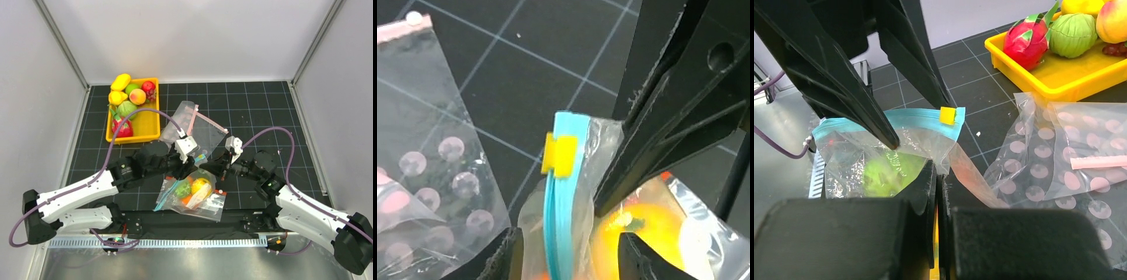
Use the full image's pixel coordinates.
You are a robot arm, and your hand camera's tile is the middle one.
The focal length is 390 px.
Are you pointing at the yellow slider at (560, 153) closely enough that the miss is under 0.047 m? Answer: Yes
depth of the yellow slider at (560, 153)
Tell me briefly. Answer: It's about 0.148 m away.
